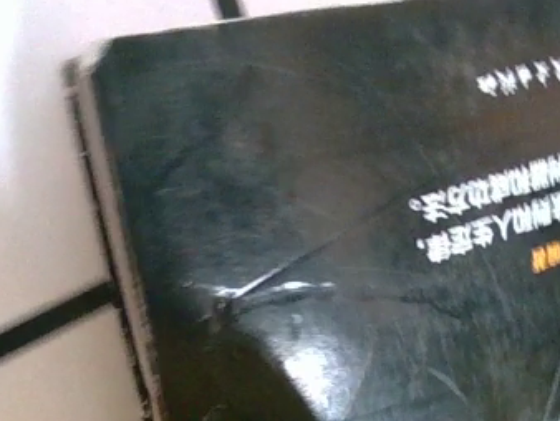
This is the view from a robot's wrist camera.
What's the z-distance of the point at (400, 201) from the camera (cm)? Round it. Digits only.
9

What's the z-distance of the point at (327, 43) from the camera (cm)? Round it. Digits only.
8

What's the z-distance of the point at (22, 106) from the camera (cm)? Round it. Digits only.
8

